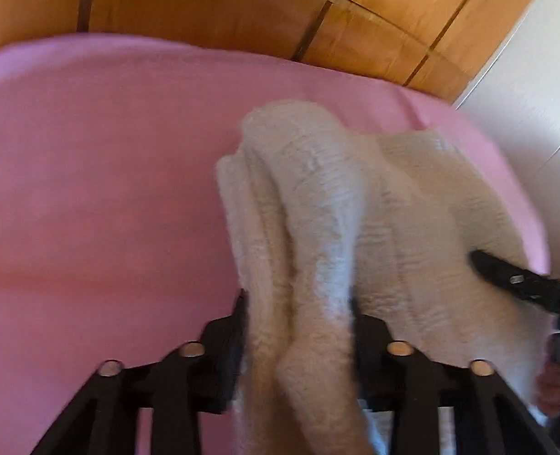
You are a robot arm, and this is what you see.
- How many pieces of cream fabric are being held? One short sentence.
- There is one piece of cream fabric.
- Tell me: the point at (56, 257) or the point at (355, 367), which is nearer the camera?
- the point at (355, 367)
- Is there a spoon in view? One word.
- No
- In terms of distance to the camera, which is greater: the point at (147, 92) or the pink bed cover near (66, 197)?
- the point at (147, 92)
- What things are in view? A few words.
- Cream fabric, pink cover, black grippers, brown panels
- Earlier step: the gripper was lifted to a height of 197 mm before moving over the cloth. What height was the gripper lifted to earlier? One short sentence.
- The gripper was lifted to 197 mm.
